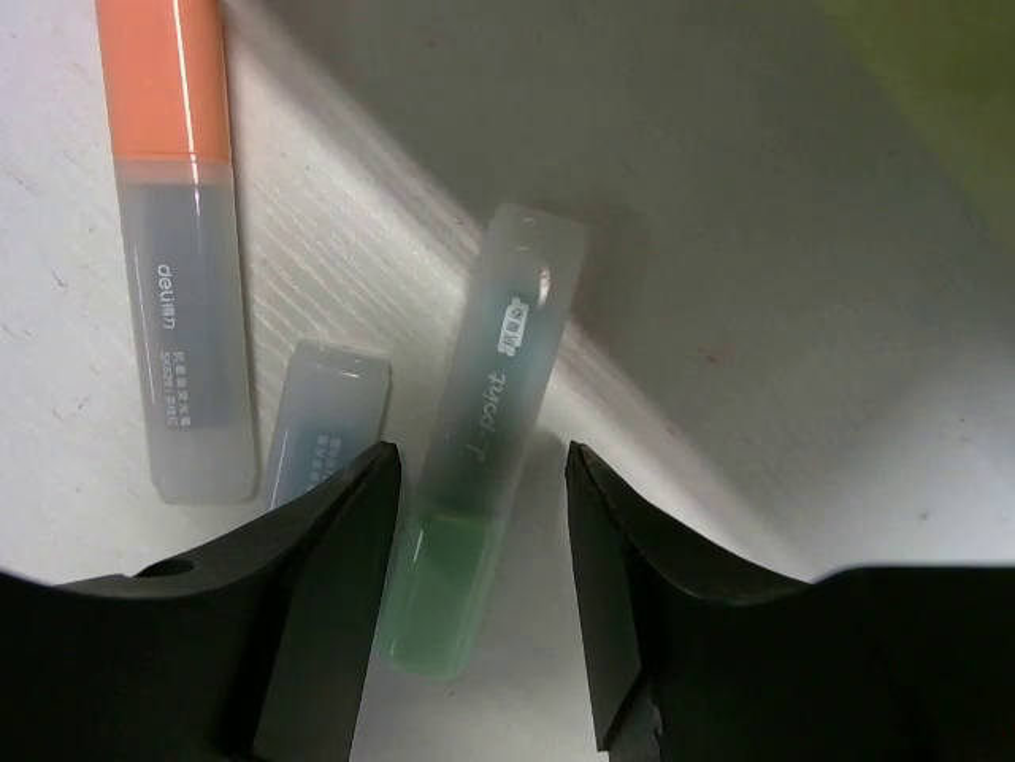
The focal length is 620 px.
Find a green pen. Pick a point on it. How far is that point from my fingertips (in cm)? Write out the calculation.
Where the fingertips would meet: pixel (481, 459), depth ≈ 14.9 cm
Green pen: pixel (533, 250), depth ≈ 14.9 cm
Forward = object depth − fingertip depth = 14.9 − 14.9 = 0.0 cm
Right of the fingertips ≈ 1.2 cm
Down from the fingertips ≈ -5.0 cm
Distance = √(forward² + right² + down²) = √(0.0² + 1.2² + (-5.0)²) = 5.1 cm
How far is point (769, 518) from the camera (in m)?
0.17
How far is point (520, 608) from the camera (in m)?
0.17
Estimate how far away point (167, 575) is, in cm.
7.2
